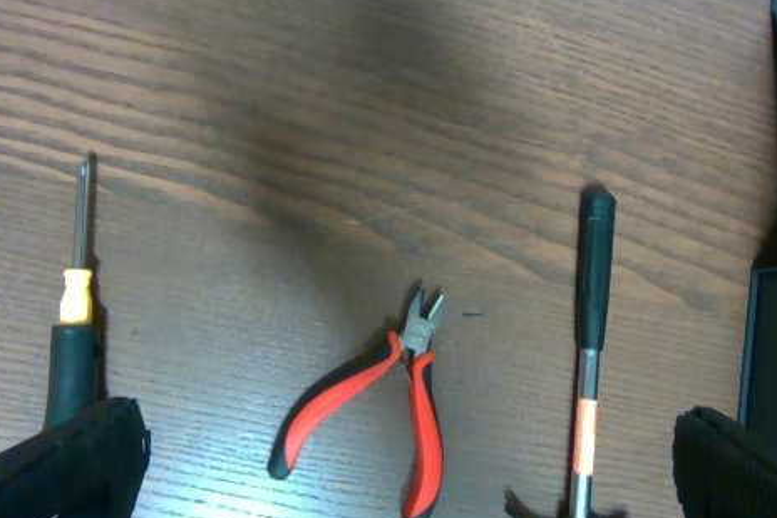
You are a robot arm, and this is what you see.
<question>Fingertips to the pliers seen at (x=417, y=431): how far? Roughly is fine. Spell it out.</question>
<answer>seventeen centimetres</answer>
